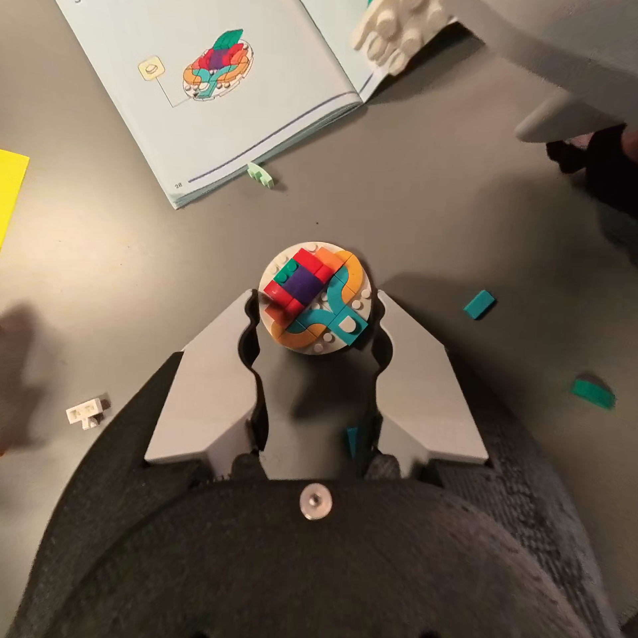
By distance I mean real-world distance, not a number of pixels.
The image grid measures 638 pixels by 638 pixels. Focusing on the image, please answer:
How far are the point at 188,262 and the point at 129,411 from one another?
0.345ft

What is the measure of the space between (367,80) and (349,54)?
0.064 ft

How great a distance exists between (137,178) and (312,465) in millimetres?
194

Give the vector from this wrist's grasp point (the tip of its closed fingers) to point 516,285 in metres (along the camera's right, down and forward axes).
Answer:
(0.114, -0.004, 0.002)

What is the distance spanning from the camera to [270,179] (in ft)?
0.49

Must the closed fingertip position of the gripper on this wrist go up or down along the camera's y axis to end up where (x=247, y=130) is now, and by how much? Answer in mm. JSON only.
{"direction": "up", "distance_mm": 94}

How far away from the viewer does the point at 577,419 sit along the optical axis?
0.15 m

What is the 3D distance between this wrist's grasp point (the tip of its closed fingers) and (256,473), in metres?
0.11

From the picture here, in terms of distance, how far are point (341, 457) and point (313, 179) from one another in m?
0.16

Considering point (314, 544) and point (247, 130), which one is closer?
point (314, 544)

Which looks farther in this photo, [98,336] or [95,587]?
[98,336]

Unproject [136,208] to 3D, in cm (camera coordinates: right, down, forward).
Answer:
(-10.7, -6.5, 15.7)

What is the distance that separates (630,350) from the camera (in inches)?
5.96

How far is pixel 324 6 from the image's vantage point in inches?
6.11

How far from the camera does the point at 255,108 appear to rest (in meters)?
0.15

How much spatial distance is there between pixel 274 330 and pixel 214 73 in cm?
15.5

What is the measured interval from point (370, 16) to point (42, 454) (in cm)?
23.6

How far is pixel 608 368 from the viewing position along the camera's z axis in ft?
0.49

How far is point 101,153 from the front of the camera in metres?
0.16

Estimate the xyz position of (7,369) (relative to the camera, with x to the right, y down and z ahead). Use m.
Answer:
(-0.175, 0.028, 0.151)

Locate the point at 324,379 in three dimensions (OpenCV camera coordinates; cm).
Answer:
(0.3, 3.4, 15.1)

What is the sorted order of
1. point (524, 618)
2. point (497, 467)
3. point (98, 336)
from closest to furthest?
point (524, 618), point (497, 467), point (98, 336)

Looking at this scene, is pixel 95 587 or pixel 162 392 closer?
pixel 95 587

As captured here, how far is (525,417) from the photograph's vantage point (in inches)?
5.88

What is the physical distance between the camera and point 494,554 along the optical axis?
0.144 feet

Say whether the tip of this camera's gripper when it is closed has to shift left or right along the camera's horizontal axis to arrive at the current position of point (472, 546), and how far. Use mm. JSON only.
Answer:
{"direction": "right", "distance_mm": 25}

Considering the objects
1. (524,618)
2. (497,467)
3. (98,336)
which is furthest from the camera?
(98,336)
